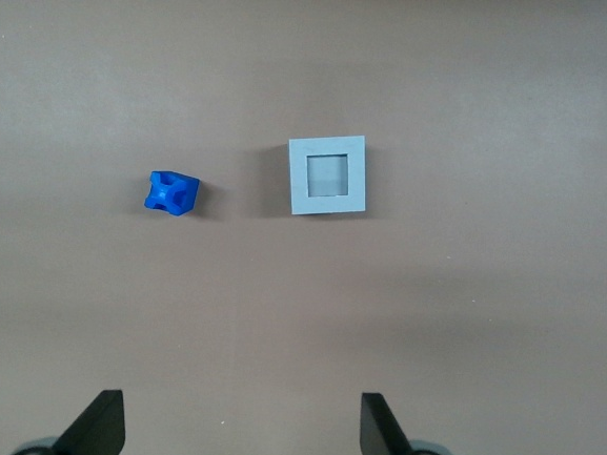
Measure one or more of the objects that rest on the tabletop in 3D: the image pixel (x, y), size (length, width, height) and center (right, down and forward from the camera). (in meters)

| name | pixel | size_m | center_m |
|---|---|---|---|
| blue plastic cube | [175, 193] | [0.050, 0.048, 0.095] | [-0.167, -0.047, 0.517] |

